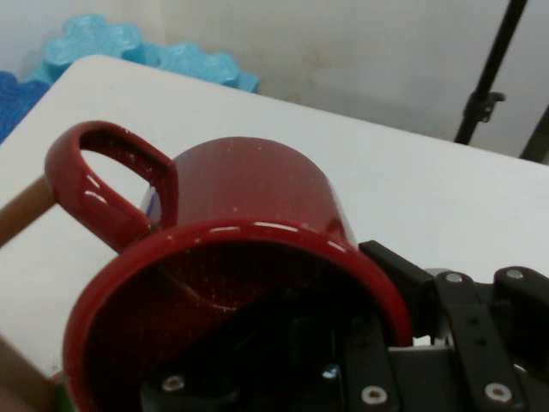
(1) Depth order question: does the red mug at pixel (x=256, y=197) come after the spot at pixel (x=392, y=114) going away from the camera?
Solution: Nope.
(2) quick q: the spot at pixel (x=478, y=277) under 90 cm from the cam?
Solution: Yep.
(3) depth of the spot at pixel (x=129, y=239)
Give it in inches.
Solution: 5.7 in.
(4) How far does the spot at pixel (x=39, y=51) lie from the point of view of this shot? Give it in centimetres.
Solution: 76.7 cm.
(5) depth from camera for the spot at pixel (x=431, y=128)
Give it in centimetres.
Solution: 111.7 cm.
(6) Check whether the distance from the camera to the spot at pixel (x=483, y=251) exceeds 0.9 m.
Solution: Nope.
